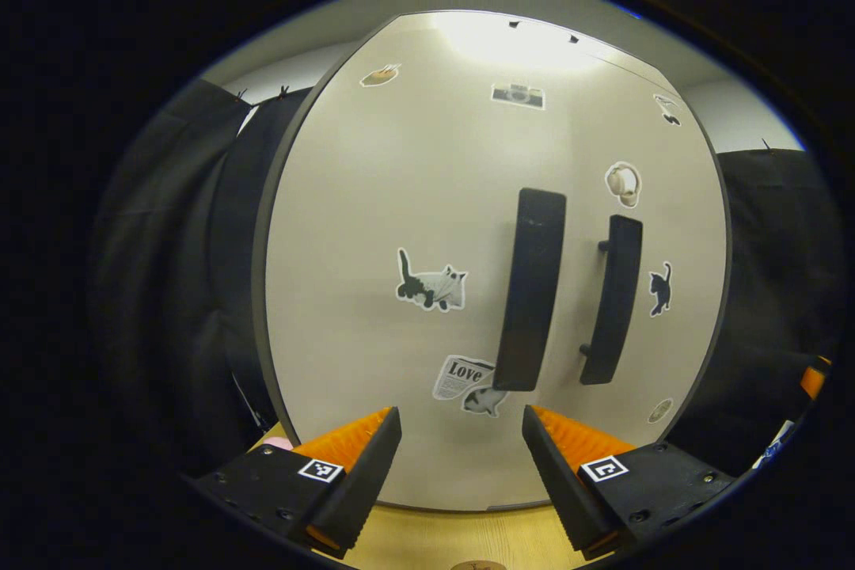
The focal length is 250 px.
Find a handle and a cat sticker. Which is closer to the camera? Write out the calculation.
Handle: pixel (621, 248), depth ≈ 14.1 cm
Cat sticker: pixel (431, 290), depth ≈ 17.8 cm
Compare the depths: 14.1 < 17.8
Closer: handle
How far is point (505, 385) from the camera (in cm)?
15.1
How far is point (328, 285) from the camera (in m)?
0.172
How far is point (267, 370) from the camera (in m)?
0.175
